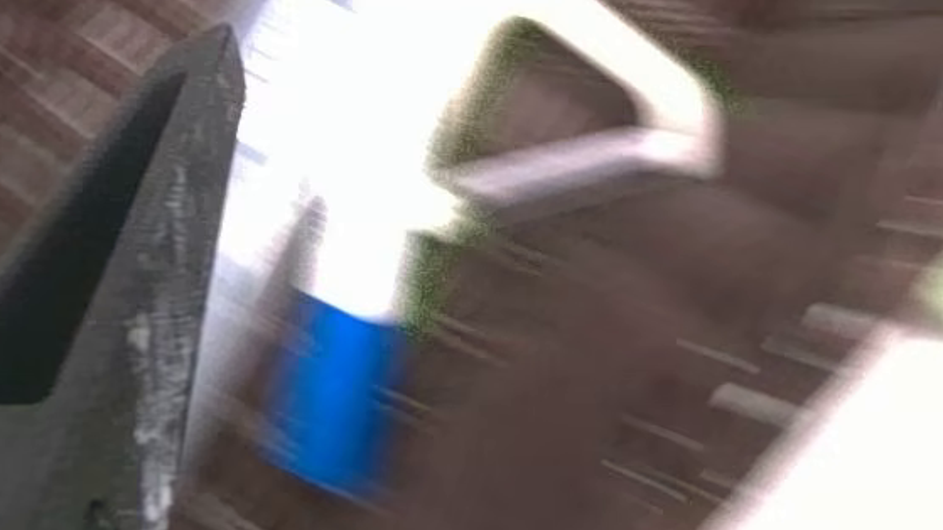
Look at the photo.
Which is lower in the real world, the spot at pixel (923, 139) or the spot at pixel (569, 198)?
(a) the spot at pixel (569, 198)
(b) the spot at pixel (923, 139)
(a) the spot at pixel (569, 198)
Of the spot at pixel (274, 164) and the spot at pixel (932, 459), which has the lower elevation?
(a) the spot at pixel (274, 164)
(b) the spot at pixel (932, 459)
(b) the spot at pixel (932, 459)
